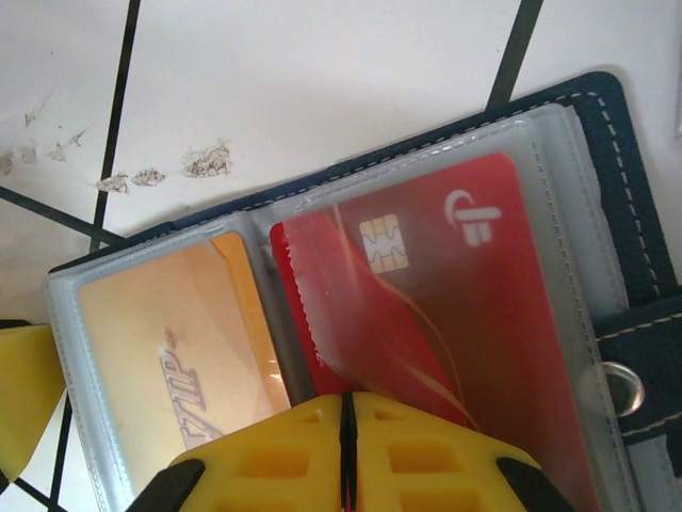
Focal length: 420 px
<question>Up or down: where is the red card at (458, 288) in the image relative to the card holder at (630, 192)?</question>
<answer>down</answer>
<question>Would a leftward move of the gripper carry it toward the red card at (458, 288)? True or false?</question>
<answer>False</answer>
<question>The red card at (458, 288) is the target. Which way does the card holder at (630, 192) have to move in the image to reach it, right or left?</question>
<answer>left</answer>
